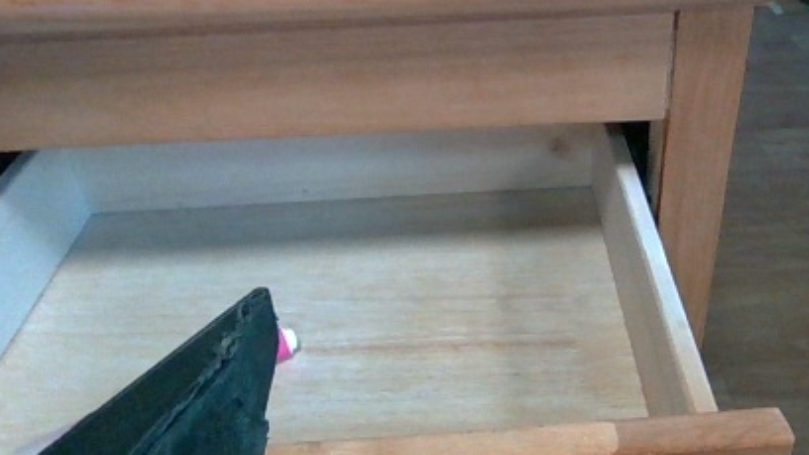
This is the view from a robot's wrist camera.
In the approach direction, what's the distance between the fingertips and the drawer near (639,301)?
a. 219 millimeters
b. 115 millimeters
a.
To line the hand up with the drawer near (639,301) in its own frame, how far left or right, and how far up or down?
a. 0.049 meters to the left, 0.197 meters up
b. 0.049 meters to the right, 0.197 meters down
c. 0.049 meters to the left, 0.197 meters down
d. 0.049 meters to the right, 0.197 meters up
b.
